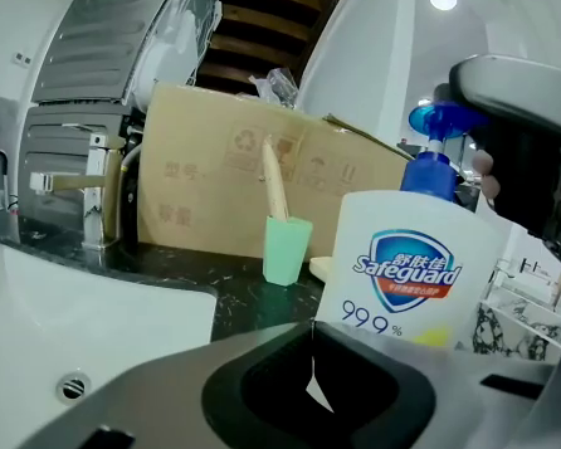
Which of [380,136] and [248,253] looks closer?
[248,253]

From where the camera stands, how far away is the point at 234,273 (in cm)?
28.1

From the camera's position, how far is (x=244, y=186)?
308 millimetres

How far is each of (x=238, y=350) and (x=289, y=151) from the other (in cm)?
28.2

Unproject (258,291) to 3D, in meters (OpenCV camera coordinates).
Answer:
(-0.030, 0.088, 0.245)

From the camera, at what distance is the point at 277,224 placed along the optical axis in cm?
25.5

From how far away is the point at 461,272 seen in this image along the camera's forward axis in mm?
67

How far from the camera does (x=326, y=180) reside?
321 millimetres

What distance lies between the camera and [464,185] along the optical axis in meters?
0.927

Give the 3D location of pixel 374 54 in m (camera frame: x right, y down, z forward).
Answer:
(0.375, -0.747, 0.600)

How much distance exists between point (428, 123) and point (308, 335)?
0.137m

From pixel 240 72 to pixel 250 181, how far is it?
6.394 feet

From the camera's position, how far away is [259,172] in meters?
0.303

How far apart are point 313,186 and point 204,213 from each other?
191 millimetres

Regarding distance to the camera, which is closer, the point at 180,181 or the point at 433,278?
the point at 433,278

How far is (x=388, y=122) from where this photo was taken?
1.808 feet

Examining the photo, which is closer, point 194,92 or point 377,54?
point 194,92

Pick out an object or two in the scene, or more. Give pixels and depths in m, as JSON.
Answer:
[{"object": "labelled bottle", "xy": [409, 273], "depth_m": 0.079}]
